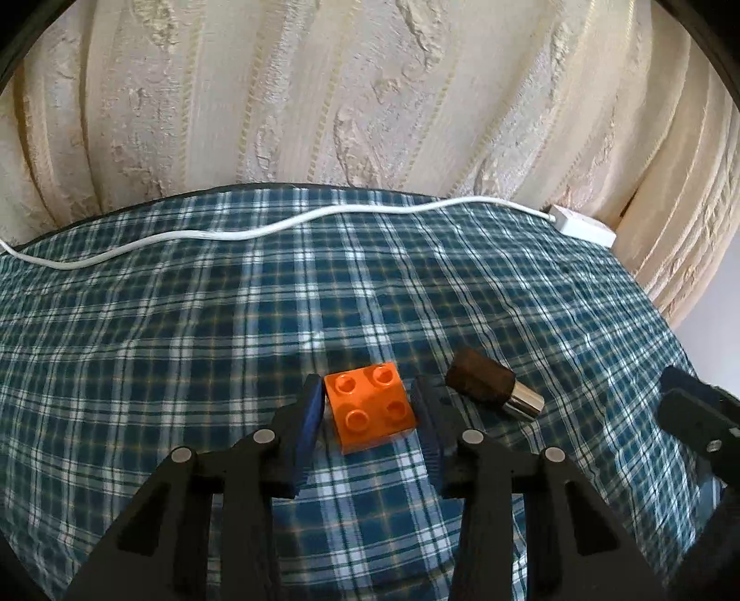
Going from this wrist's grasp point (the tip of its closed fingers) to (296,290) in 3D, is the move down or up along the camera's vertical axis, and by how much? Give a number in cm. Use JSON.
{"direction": "up", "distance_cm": 4.6}

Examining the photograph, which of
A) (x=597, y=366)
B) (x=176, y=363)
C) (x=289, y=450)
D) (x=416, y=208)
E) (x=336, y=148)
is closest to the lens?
(x=289, y=450)

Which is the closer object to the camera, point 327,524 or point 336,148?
point 327,524

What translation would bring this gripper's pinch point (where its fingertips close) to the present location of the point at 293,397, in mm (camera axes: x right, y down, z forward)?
(-35, 9, 1)

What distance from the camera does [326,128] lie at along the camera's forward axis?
22.8cm

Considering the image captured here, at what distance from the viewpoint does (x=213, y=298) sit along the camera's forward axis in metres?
0.164

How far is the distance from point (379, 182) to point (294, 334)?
210mm

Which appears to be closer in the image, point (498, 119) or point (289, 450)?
point (289, 450)

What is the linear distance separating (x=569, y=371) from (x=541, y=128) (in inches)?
10.95

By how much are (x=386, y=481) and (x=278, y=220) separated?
21.3 centimetres

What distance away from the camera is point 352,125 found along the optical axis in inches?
9.06

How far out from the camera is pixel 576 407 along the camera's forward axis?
0.145 metres

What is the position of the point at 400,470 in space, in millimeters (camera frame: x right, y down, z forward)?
(16, 75, 114)

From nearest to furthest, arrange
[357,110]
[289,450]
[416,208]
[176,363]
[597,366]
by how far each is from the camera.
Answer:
[289,450], [176,363], [597,366], [357,110], [416,208]

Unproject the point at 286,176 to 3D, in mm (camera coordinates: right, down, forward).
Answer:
(-80, -134, 260)

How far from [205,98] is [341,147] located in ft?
0.473

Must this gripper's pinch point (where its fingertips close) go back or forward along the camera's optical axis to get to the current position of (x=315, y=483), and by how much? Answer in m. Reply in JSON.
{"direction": "back", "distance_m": 0.026}

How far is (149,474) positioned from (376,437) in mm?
109

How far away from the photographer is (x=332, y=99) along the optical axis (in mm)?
205

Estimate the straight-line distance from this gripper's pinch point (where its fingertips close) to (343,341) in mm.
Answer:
35

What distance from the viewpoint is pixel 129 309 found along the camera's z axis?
14.4cm

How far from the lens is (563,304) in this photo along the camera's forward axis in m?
0.220

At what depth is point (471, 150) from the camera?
0.263 metres

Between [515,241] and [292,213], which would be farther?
[515,241]

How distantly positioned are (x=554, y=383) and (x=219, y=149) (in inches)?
13.37

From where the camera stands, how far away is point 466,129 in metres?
0.242

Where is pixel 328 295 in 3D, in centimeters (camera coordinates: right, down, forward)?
(-2.3, -0.8, 18.2)
